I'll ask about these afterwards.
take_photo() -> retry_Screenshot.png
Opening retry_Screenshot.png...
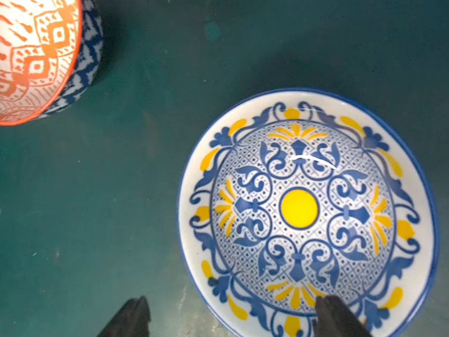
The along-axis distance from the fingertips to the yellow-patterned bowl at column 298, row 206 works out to 3.6 inches.
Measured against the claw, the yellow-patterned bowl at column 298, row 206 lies right.
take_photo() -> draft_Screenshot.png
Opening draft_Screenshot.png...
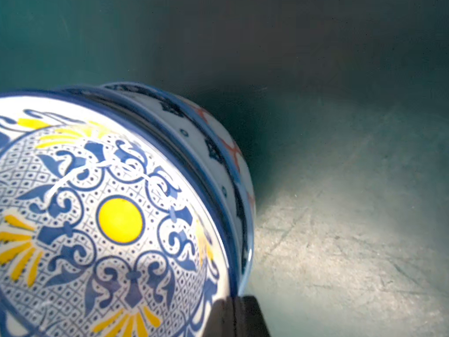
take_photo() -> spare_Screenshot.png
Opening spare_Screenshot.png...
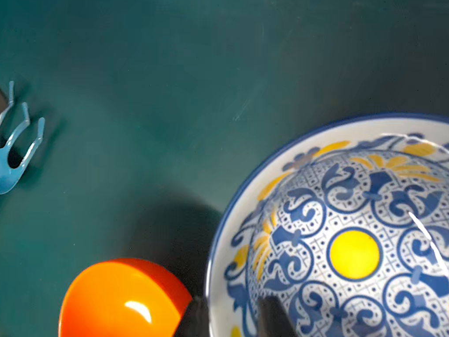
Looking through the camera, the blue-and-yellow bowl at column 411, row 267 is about 5.3 inches away.
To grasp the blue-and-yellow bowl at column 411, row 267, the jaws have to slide right.
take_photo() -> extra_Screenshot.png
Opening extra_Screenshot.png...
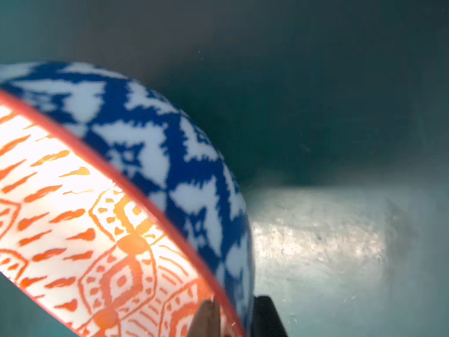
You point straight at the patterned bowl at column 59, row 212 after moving 3.0 inches to the left and 0.4 inches up.
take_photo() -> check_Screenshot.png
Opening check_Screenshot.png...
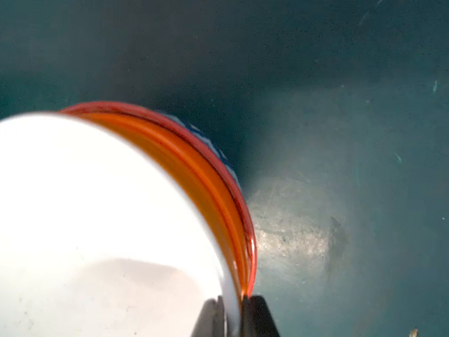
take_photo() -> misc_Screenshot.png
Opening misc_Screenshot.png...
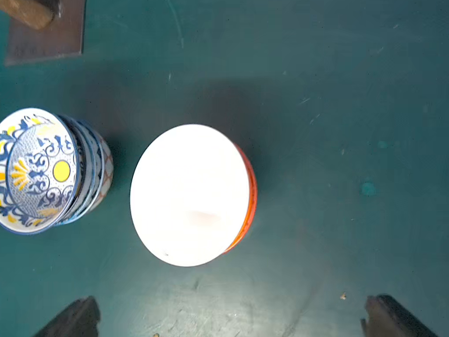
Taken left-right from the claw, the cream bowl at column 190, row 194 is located 1.5 inches to the left.
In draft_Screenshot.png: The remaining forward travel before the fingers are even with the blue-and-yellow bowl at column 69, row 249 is 1.9 inches.
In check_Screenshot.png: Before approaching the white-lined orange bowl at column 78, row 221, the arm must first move 2.6 inches to the left and 0.3 inches up.
